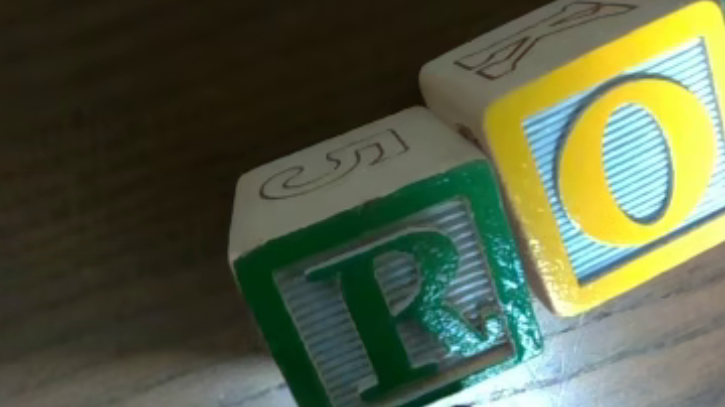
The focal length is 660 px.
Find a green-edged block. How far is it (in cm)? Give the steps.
Location: (387, 291)
Endpoints: (275, 355), (516, 249)
Size in the image = √((516 − 275)² + (355 − 249)²) = 263 px
Actual size ≈ 2.9 cm
Distance from the camera = focal length × actual size / size in the image = 660 × 2.9 / 263 = 7.3 cm
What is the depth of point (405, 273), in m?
0.070
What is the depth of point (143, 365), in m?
0.102
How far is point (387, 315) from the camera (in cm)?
7.1
